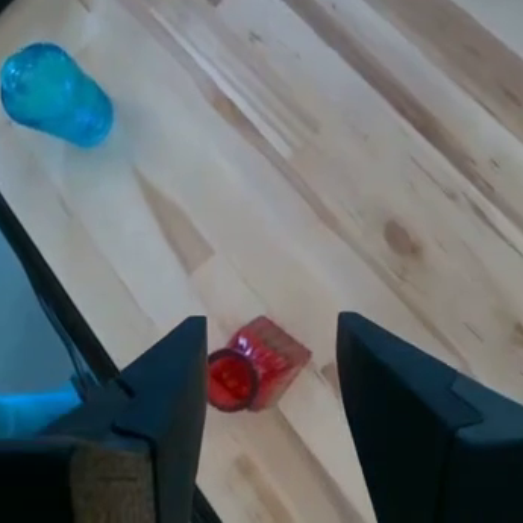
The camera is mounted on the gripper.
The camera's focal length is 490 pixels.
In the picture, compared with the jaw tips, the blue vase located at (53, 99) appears higher.
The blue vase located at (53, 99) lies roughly 13.5 inches from the fingertips.
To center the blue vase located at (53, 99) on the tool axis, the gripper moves 5.8 inches to the left and 1.2 inches up.
